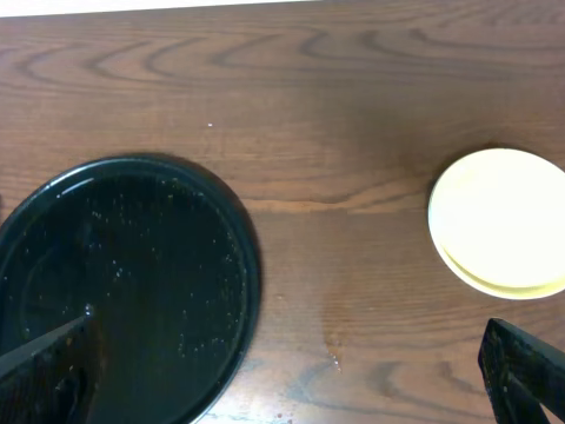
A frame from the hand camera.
Which is further into the scene, the point at x=218, y=305 or the point at x=490, y=58? Answer: the point at x=490, y=58
the camera and the point at x=311, y=113 more than 30 centimetres apart? True or false? Answer: true
If I'm looking through this camera, how far away is the point at x=526, y=287? Measure in cm. Answer: 44.0 centimetres
What distance separates the point at x=172, y=206 from the camera? Measure in cm. Answer: 50.4 centimetres
I'm wondering how far the point at x=490, y=58 is from the point at x=311, y=113. Measure in cm. Answer: 27.2 centimetres
What distance is the point at x=254, y=291 from the camera at? Measure in cm. Answer: 46.3 centimetres
how far away is the point at x=551, y=180 from the camera in this shot
Measure in cm. Answer: 47.1 centimetres
